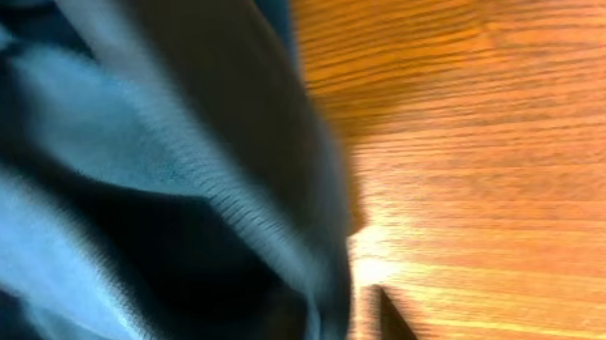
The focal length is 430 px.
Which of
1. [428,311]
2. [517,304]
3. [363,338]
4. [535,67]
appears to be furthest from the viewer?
[363,338]

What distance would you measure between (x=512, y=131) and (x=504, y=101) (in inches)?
0.46

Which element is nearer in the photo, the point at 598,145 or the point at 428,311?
the point at 598,145

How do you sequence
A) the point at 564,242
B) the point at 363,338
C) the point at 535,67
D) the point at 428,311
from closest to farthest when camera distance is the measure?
1. the point at 535,67
2. the point at 564,242
3. the point at 428,311
4. the point at 363,338

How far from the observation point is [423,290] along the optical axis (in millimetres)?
196

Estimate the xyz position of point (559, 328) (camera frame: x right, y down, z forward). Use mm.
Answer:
(109, 68, 173)

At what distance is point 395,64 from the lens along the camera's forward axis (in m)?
0.158

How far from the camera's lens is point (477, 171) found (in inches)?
6.33

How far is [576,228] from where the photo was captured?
152 millimetres

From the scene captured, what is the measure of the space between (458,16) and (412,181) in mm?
68

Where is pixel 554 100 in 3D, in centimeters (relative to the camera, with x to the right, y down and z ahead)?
(8.7, -2.4, 13.8)

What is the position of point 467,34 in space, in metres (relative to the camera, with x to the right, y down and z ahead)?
(0.058, -0.048, 0.142)

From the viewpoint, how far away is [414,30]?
149 mm

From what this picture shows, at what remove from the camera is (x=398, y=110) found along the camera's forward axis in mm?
165

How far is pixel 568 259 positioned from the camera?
0.520 feet

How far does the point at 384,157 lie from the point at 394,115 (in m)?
0.019

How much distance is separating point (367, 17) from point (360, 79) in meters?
0.024

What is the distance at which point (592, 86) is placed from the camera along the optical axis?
131 mm

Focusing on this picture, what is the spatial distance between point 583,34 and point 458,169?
64mm

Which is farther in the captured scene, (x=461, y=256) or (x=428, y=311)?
(x=428, y=311)

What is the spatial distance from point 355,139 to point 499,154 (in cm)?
5.8

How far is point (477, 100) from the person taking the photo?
0.150m

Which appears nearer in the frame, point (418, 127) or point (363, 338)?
point (418, 127)
